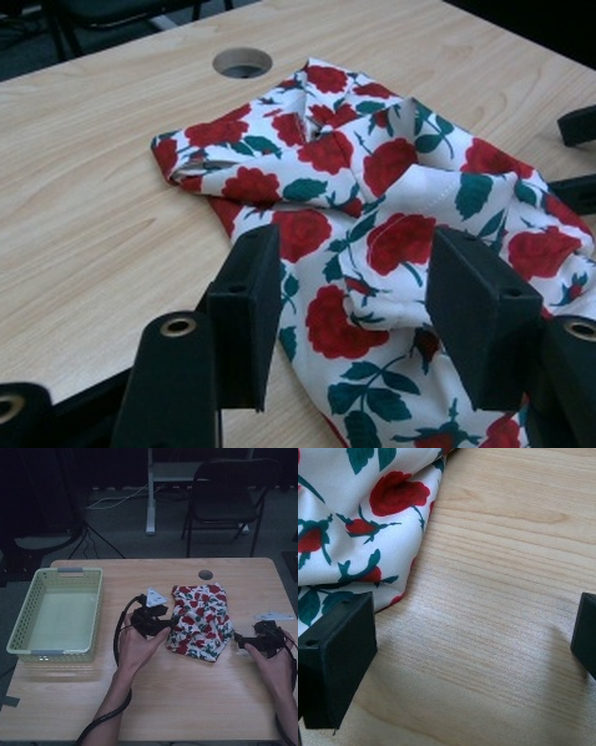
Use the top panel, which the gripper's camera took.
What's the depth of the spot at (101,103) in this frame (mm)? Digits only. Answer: 298
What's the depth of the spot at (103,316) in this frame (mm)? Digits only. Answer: 194
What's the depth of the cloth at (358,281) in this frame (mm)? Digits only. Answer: 136
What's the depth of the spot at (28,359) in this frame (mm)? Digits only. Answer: 181
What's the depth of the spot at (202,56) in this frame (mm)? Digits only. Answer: 343
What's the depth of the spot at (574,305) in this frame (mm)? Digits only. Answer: 163
